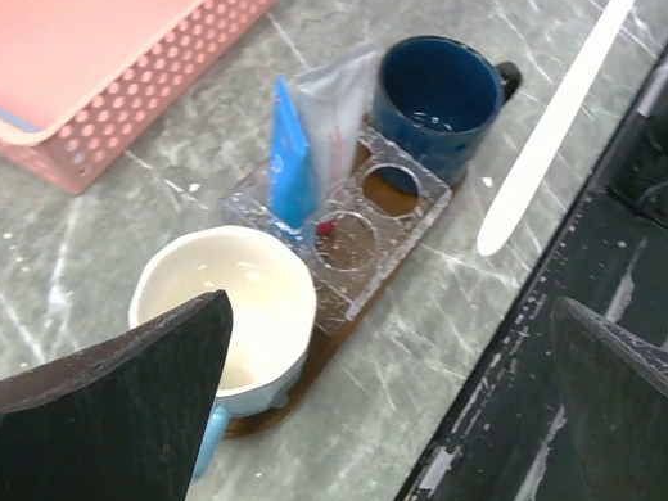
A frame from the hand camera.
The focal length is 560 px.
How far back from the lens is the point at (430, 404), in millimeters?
Approximately 392 millimeters.

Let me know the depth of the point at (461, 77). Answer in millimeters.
The point at (461, 77) sits about 405 millimeters away.

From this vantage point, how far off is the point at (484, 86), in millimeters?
It's 391 millimeters away.

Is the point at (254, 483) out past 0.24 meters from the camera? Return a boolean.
True

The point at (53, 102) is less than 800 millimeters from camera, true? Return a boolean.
True

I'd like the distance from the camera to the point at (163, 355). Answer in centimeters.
The camera is 11.6 centimeters from the point at (163, 355).

